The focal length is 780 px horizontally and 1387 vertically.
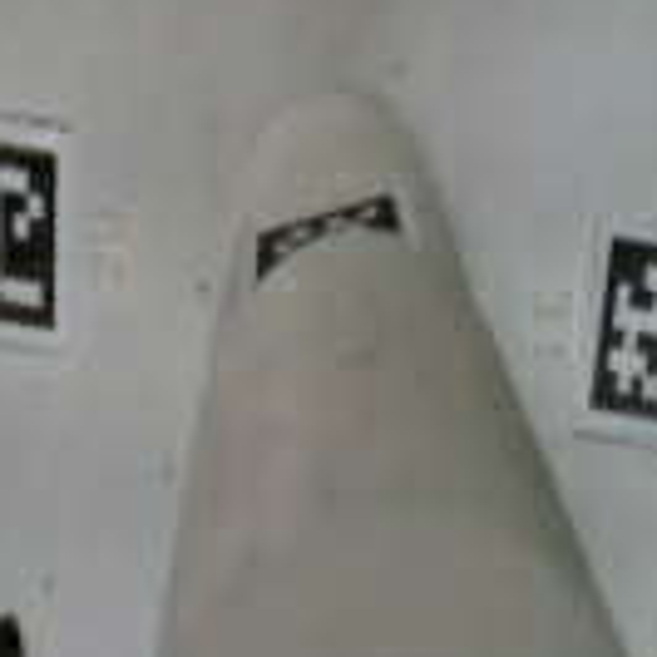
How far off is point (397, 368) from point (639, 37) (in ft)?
0.316

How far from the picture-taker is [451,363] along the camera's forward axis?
74 mm

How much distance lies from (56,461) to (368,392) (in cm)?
10.6

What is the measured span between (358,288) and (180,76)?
72mm

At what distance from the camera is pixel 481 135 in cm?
14.7

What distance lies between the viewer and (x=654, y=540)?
0.165m

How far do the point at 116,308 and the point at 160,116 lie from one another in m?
0.023

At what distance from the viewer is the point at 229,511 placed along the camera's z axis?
6.7 centimetres

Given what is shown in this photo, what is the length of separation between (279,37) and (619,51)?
63mm

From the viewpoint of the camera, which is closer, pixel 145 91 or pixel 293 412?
pixel 293 412

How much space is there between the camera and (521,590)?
0.060 meters

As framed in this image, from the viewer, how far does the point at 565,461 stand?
161mm

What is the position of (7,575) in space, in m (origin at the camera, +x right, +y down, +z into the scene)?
(-0.066, 0.029, 0.160)

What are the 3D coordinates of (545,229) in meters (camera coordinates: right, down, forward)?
(0.042, -0.011, 0.152)

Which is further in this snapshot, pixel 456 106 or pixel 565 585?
pixel 456 106

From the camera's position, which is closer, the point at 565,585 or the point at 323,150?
the point at 565,585

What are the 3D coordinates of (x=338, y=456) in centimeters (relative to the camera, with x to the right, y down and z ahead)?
(0.1, 0.6, 6.2)

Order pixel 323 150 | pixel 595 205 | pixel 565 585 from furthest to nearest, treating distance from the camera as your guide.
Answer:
pixel 595 205
pixel 323 150
pixel 565 585

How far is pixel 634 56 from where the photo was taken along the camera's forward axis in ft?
0.480

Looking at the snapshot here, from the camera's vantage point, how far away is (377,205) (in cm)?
11.4

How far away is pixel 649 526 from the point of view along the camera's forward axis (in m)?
0.165

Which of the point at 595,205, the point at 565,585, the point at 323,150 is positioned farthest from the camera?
the point at 595,205

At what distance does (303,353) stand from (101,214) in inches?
3.29
